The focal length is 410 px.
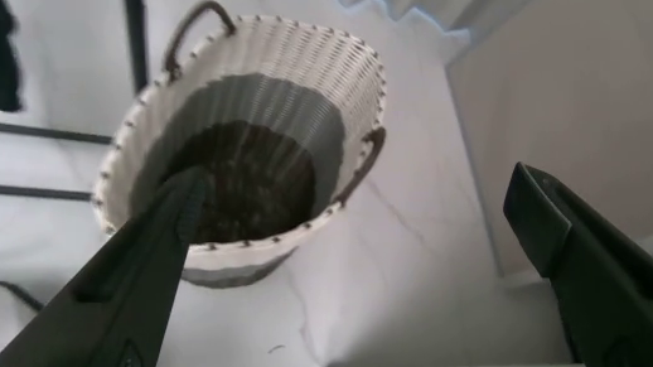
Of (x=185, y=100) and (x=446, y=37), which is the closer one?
(x=185, y=100)

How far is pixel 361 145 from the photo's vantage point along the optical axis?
65.6cm

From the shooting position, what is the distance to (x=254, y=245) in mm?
493

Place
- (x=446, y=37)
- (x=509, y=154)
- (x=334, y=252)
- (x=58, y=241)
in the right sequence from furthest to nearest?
(x=446, y=37) → (x=509, y=154) → (x=334, y=252) → (x=58, y=241)

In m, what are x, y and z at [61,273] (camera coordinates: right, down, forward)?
(-0.529, 0.179, 0.809)

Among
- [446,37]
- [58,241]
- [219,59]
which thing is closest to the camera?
[219,59]

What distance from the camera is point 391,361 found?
0.99 metres

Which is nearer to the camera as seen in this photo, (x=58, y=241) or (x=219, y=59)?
(x=219, y=59)

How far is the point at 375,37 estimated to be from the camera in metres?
1.38

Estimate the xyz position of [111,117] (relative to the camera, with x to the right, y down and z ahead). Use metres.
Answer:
(-0.506, -0.154, 0.961)

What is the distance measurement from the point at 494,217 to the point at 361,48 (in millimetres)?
739

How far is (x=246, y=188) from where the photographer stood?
3.242 ft

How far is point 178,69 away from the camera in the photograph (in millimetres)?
571

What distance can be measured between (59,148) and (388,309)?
0.85m

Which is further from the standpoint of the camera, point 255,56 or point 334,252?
point 334,252

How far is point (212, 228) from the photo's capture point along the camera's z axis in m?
0.92

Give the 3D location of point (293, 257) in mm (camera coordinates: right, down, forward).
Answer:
(-81, 179, 991)

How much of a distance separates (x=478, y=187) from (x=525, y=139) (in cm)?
20.3

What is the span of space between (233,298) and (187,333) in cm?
11.8

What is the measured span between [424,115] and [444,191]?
26.2cm

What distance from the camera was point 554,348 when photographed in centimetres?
118.4

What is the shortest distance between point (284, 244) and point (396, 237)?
660mm

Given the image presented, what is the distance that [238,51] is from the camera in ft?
2.32
